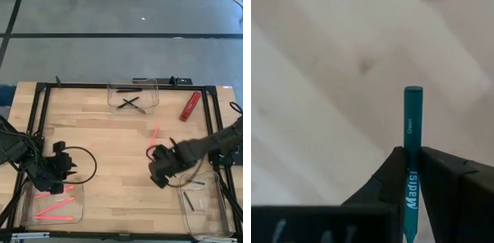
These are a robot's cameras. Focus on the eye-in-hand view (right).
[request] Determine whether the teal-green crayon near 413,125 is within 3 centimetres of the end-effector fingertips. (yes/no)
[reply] Yes
